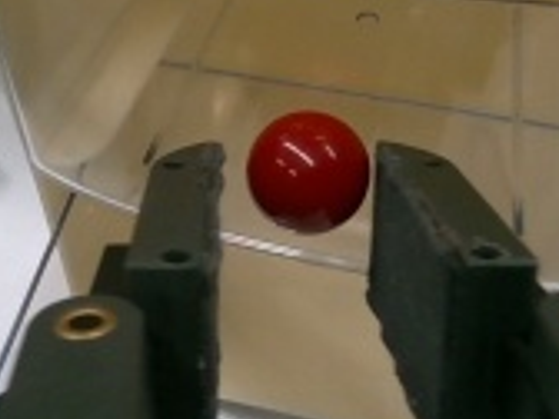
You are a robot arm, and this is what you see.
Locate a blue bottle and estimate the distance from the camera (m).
not in this picture
I'm checking: the small round red knob further than 0.26 m from the camera? True or false?
false
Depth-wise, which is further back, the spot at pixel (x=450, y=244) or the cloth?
not in this picture
Depth estimate for the spot at pixel (x=168, y=347), please. (in m) Roughly is fine.
0.07
